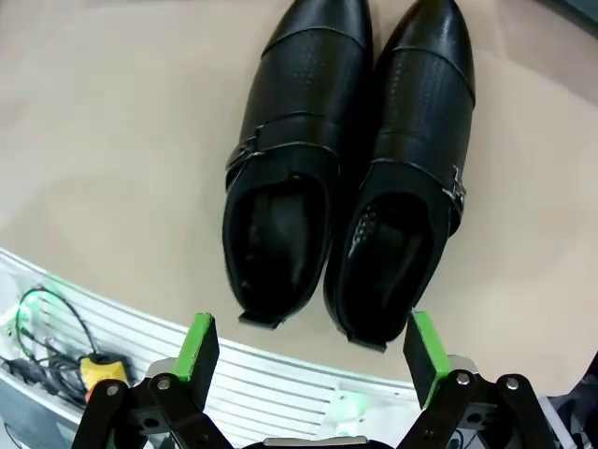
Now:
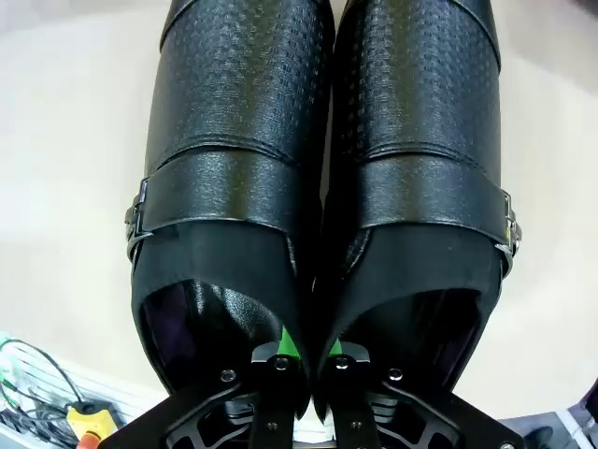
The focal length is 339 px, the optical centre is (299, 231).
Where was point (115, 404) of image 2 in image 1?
[130, 359]
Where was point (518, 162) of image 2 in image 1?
[508, 148]
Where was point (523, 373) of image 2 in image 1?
[512, 347]
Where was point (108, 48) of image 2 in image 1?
[183, 27]
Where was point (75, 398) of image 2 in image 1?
[90, 351]
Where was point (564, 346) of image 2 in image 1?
[552, 327]
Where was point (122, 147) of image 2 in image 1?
[187, 106]
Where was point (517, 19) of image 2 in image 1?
[514, 32]
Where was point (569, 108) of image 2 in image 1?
[557, 108]
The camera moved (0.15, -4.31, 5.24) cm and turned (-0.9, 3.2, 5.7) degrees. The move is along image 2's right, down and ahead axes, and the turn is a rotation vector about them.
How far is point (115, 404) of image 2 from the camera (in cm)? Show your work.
Match in image 1: (130, 359)
Lens distortion: too large to triangulate
Depth: about 46.5 cm
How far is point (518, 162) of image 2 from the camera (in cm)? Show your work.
Match in image 1: (508, 148)
Lens distortion: too large to triangulate
Depth: about 20.7 cm
